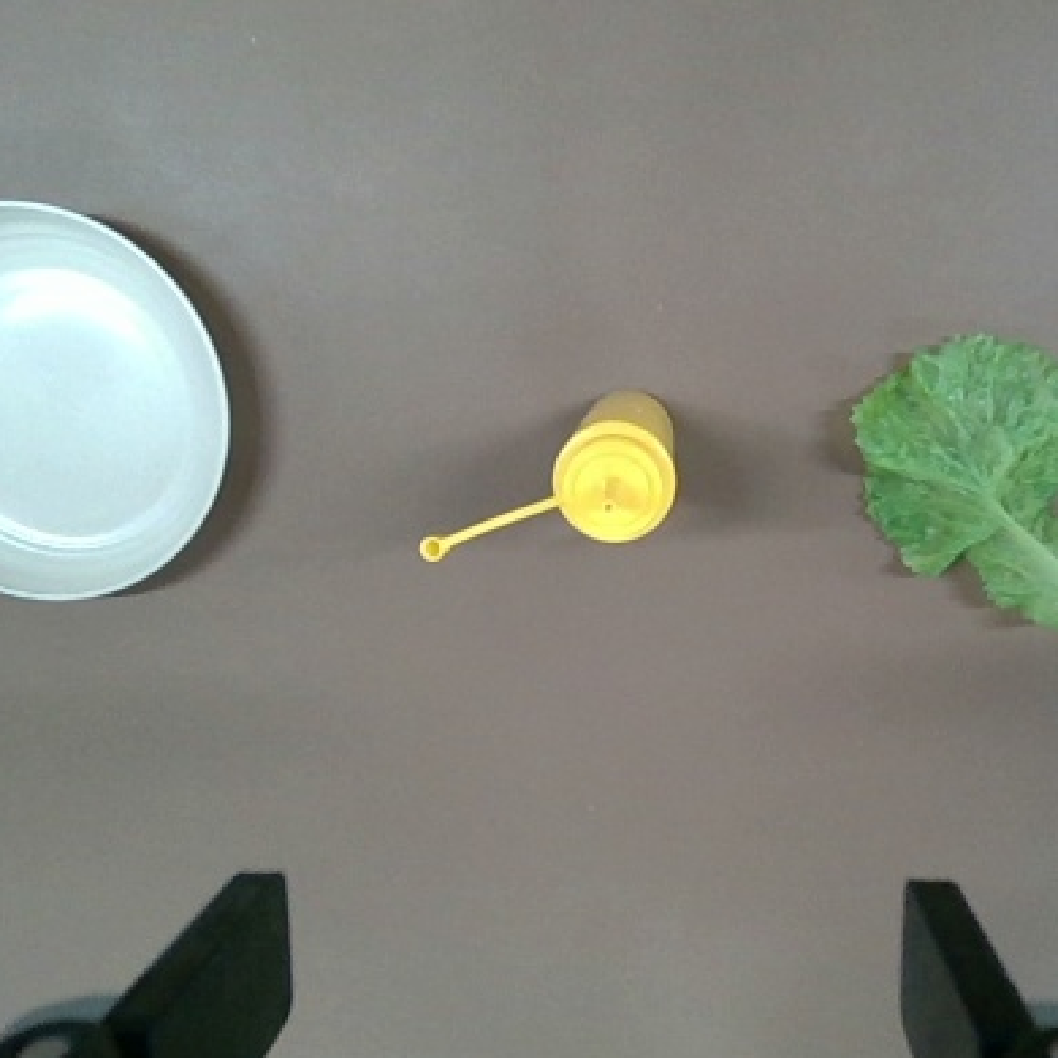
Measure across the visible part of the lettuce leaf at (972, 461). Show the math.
Actual size ≈ 13.9 cm
Edge pixels: (939, 348), (1015, 608)
Apparent size = √((1015 - 939)² + (608 - 348)²) = 271 px
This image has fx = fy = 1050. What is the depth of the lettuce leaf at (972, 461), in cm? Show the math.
Distance from the camera = focal length × actual size / apparent size = 1050 × 13.9 / 271 = 53.9 cm
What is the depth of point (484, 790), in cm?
58.7
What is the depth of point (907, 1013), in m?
0.146
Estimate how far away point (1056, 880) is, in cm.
59.5
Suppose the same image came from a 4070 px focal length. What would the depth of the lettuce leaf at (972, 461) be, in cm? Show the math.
Distance from the camera = focal length × actual size / apparent size = 4070 × 13.9 / 271 = 208.8 cm
